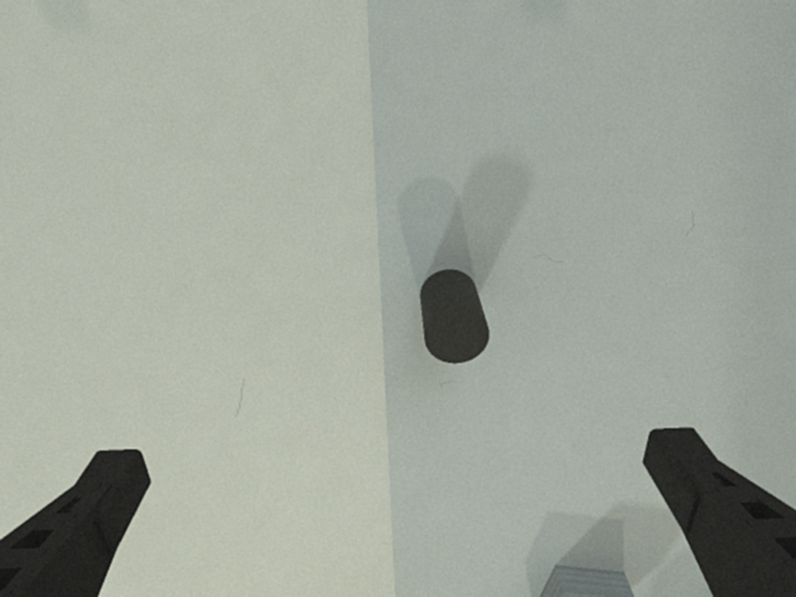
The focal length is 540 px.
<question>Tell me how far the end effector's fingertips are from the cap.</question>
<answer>1.9 inches</answer>
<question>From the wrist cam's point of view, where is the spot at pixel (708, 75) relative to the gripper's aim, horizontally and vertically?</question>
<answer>right by 3.3 inches and up by 2.7 inches</answer>
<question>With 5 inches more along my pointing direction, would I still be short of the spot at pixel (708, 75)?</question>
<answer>no</answer>
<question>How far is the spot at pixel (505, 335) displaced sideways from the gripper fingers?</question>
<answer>right by 1.5 inches</answer>
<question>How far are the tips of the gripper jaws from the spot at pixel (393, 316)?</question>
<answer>2.7 inches</answer>
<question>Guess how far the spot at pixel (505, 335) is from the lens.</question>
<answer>7.1 inches</answer>
